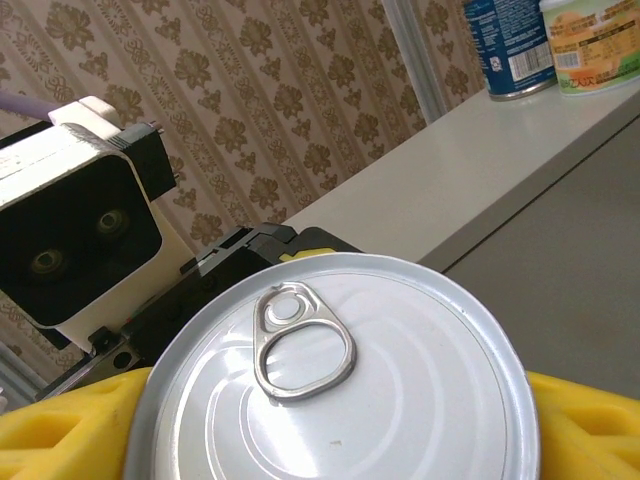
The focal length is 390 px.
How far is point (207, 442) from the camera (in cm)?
7.5
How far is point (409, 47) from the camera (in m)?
0.88
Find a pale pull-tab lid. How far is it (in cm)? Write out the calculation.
Location: (290, 307)
Opposite edges: (254, 358), (339, 320)
Size in pixels = sqrt((339 - 254)**2 + (358 - 320)**2) = 93 px
Physical size ~ 2.0 cm
Distance = focal length * physical size / size in pixels = 390 * 2.0 / 93 = 8.4 cm
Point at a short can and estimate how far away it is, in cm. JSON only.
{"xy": [507, 27], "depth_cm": 37.8}
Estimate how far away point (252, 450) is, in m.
0.07
